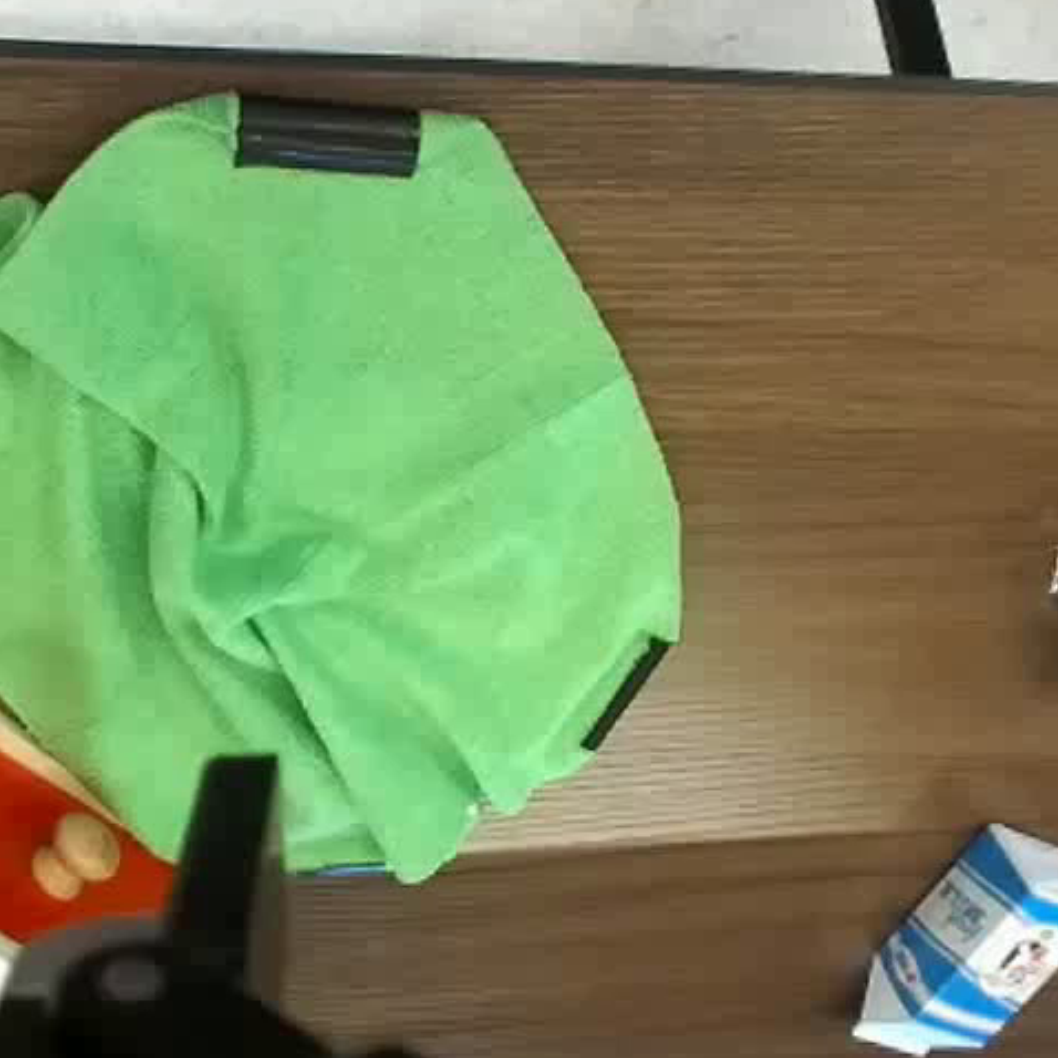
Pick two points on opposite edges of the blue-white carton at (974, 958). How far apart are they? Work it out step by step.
Real size ≈ 5.9 cm
Edge pixels: (917, 903), (1024, 1005)
Size in the image = sqrt((1024 - 917)^2 + (1005 - 903)^2) = 148 px
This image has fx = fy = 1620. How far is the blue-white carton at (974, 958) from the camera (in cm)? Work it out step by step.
Depth = focal length * real size / size in the image = 1620 * 5.9 / 148 = 64.6 cm
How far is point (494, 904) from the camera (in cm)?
62.5
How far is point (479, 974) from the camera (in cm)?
64.7
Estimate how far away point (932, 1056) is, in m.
0.73
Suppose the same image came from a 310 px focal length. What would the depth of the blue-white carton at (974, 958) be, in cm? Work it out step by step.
Depth = focal length * real size / size in the image = 310 * 5.9 / 148 = 12.4 cm
